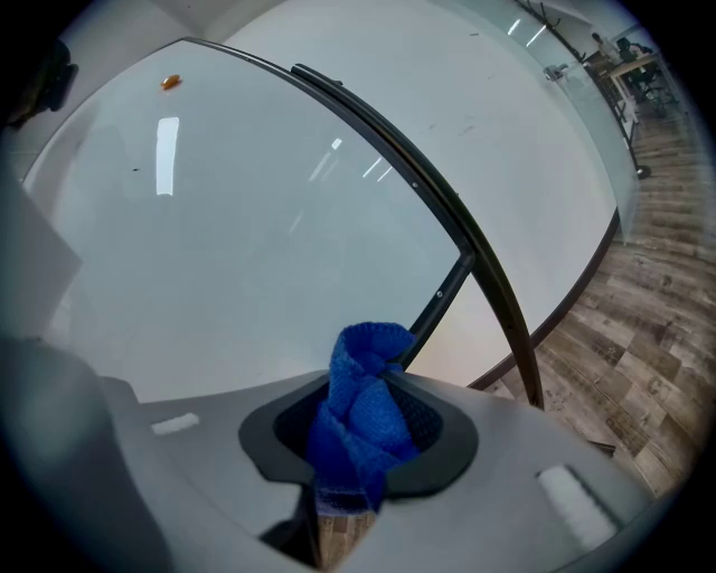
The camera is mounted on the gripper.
distance from the bunched blue cloth seen at 369,386 to point 317,329?
A: 0.09 metres
B: 0.03 metres
C: 0.05 metres
C
Of point 502,382 and the bunched blue cloth seen at 369,386, which is a longer way from the camera?
A: the bunched blue cloth seen at 369,386
B: point 502,382
B
Quick check: how far is point 252,197 from point 502,382?
A: 8.21 metres
B: 4.22 metres
C: 2.17 metres
D: 1.11 metres
D
Is point 417,318 at a shallower depth than point 317,329?
A: Yes
B: No
B
what depth is point 252,197 at
A: 0.10 metres
B: 0.16 metres
A
Find the depth of point 241,320.
A: 0.28 metres
B: 0.16 metres
C: 0.09 metres
D: 0.05 metres
C
Distance of point 320,238 from the lens?
A: 0.12 metres
B: 0.06 metres
A
depth of point 282,141
A: 0.11 metres
B: 0.06 metres
C: 0.02 metres
D: 0.04 metres
A
